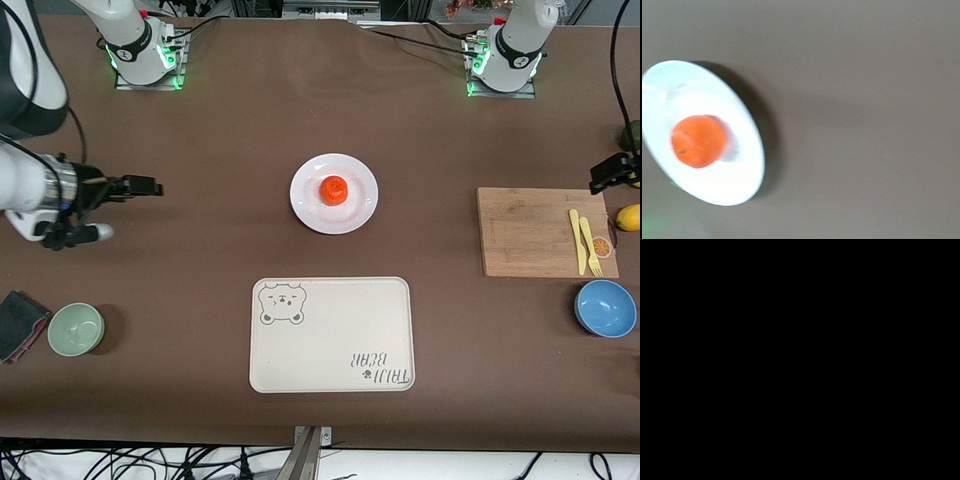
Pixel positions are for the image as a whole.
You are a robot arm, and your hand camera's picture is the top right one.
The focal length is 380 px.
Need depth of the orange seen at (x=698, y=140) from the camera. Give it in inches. 20.9 inches
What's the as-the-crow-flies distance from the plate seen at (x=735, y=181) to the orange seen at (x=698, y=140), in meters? 0.087 meters
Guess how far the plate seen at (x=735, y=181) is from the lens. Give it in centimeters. 57.4 centimeters
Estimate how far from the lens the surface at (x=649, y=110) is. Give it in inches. 23.8 inches
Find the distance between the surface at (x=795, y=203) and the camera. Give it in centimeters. 54.2 centimeters
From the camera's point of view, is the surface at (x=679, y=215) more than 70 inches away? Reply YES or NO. NO
